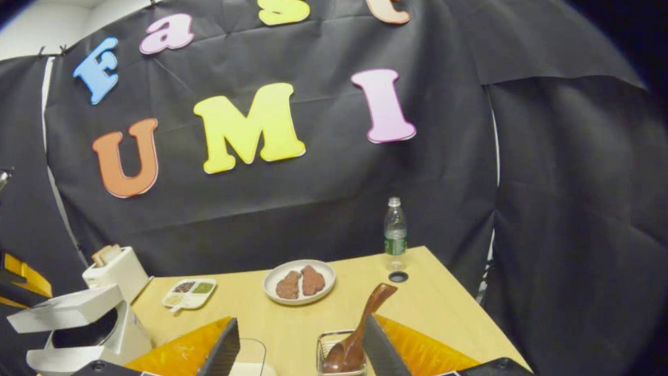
How much larger is the depth of the point at (174, 189) than that of the point at (474, 305) in centimeters? -> 32.7 cm
If I'm looking through this camera, how far away is the point at (305, 133) in centimeters? -> 84.9 cm
The point at (314, 93) or the point at (420, 262), farther from camera? -> The point at (314, 93)
I'd like to know the distance between the point at (420, 262) and the point at (474, 305). Report lengths in centimeters. -> 25.0 cm
Give me the depth of the point at (185, 188). Report lengths in centimeters. -> 79.2 cm
how far away is the point at (410, 96) from the camera in this shot
Report lengths in centimeters. -> 86.1 cm
